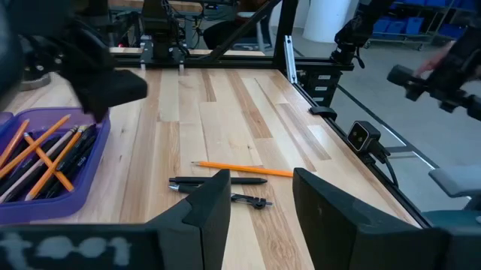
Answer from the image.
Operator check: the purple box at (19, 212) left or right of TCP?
left

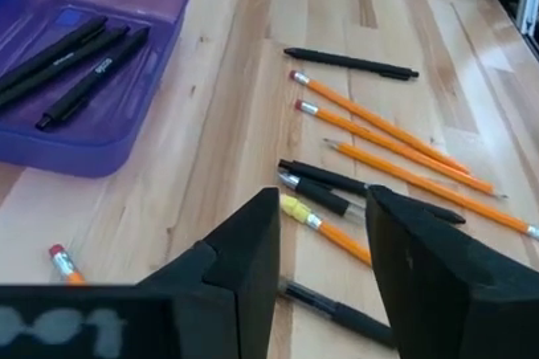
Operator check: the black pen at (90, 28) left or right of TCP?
left

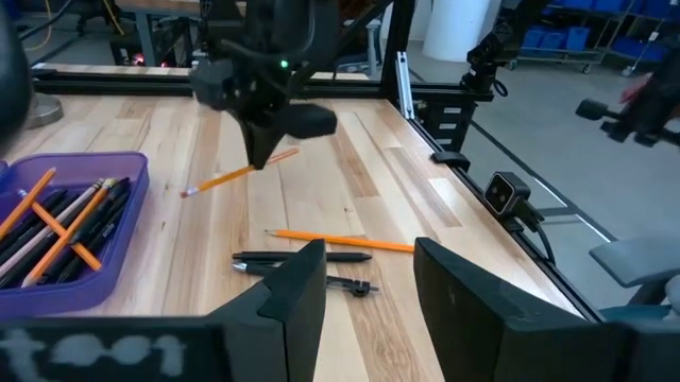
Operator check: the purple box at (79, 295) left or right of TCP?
left

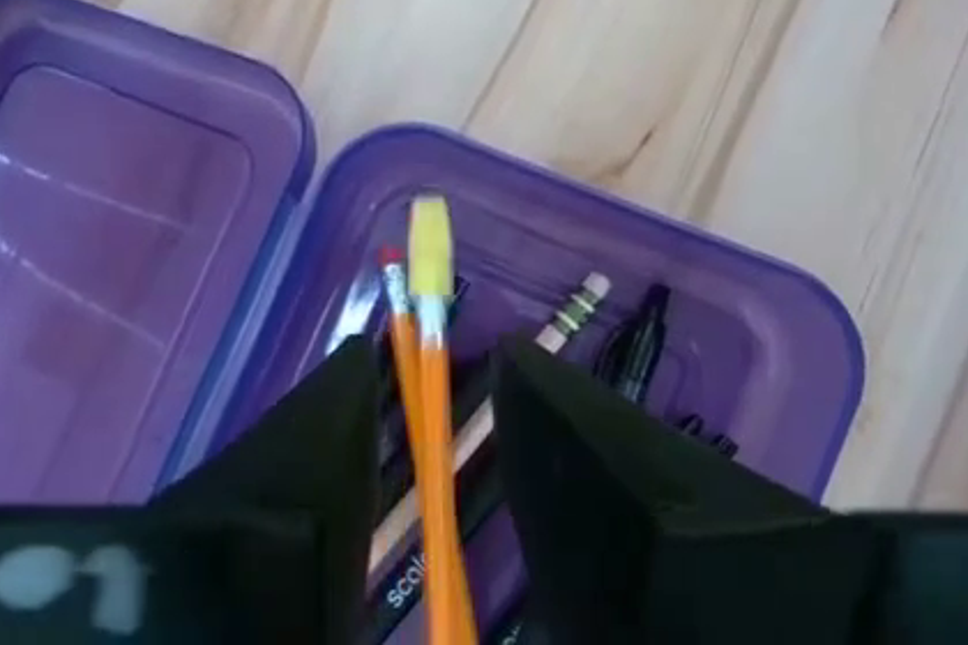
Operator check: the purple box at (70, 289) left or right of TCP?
left

